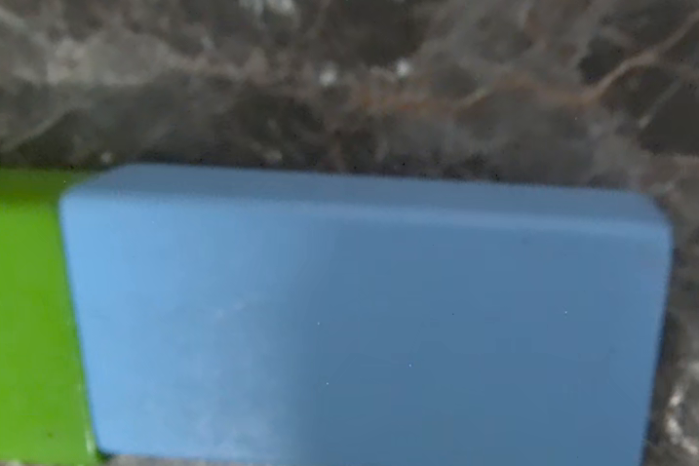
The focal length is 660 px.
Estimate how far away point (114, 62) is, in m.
0.075
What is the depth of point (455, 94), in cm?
7.3
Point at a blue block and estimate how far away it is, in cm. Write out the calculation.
Pixel: (371, 327)
Endpoints: (75, 308), (657, 345)
Apparent span = sqrt((657 - 75)^2 + (345 - 308)^2) = 583 px
Actual span: about 5.9 cm
Distance from the camera = focal length * actual span / apparent span = 660 * 5.9 / 583 = 6.7 cm
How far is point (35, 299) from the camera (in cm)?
6.8
